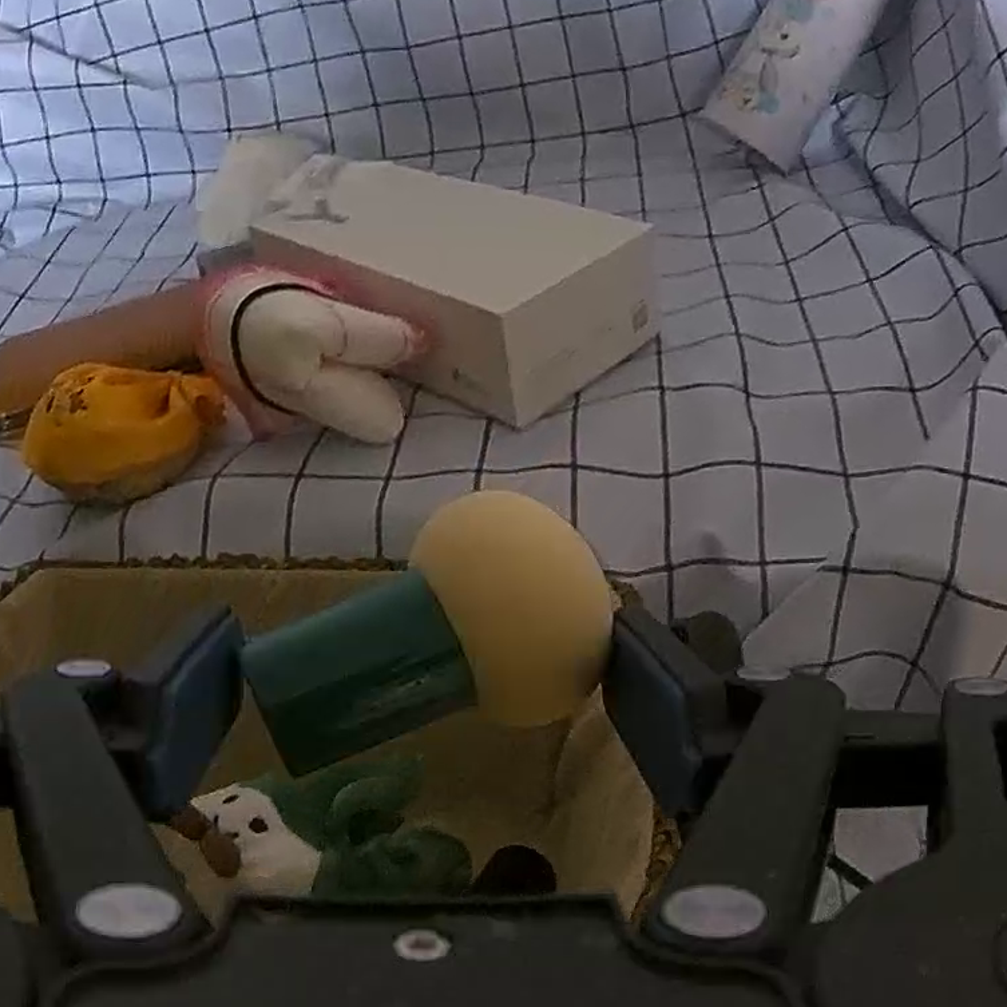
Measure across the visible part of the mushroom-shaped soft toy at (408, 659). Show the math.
Physical span ~ 4.6 cm
Endpoints: (269, 729), (598, 565)
Apparent span = sqrt((598 - 269)**2 + (729 - 565)**2) = 368 px
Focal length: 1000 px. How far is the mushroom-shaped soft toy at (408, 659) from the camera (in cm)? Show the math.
Distance = focal length * physical span / apparent span = 1000 * 4.6 / 368 = 12.5 cm
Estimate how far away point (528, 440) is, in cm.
37.5
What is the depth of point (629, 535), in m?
0.340
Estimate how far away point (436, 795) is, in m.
0.336
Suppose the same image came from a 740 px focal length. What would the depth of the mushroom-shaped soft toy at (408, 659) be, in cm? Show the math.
Distance = focal length * physical span / apparent span = 740 * 4.6 / 368 = 9.2 cm
